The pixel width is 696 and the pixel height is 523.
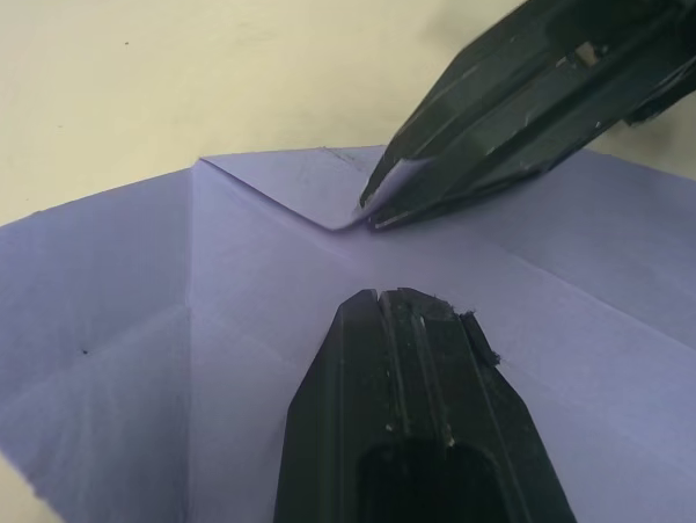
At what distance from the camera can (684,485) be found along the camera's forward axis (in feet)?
0.277

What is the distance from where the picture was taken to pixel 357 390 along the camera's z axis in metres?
0.061

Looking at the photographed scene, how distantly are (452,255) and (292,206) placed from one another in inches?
1.55

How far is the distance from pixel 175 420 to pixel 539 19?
0.103 meters

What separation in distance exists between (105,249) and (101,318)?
1.7 cm

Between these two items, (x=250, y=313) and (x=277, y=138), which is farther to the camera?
(x=277, y=138)

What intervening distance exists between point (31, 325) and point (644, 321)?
120mm

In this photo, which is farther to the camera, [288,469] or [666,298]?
[666,298]

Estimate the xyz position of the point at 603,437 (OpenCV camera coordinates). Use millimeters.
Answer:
(51, 35, 89)

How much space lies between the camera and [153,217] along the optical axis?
102mm

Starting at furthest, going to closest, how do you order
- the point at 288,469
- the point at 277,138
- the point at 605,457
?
the point at 277,138
the point at 605,457
the point at 288,469

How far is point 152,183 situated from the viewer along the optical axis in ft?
0.357

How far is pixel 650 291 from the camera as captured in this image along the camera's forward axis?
0.102 metres

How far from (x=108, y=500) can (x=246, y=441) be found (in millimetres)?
22

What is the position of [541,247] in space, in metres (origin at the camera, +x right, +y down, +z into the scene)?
(0.046, -0.003, 0.108)

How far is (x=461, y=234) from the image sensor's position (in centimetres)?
11.0

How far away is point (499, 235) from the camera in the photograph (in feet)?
0.362

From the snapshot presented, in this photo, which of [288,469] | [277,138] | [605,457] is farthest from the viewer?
[277,138]

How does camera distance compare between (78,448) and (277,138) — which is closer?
(78,448)

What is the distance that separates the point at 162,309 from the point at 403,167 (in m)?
0.057

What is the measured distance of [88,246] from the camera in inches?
3.57

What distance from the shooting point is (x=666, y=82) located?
0.301 ft

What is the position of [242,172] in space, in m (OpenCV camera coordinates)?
(-0.026, -0.022, 0.111)
